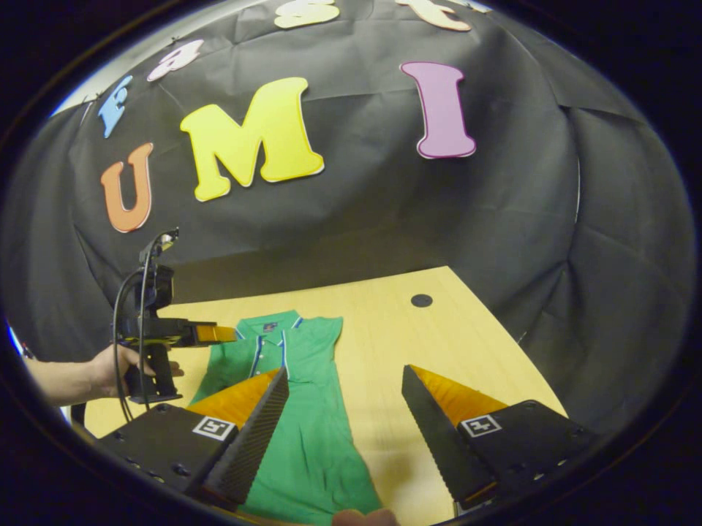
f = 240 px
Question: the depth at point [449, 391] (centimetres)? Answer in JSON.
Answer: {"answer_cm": 9.8}

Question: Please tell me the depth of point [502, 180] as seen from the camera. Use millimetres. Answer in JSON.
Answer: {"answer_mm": 496}

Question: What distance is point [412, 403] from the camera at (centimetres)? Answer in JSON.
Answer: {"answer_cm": 11.7}

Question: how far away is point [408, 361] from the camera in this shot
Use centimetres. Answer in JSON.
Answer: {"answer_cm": 39.7}

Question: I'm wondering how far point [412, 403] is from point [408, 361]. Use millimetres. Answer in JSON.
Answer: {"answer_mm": 309}

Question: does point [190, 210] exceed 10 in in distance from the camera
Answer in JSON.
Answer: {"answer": true}

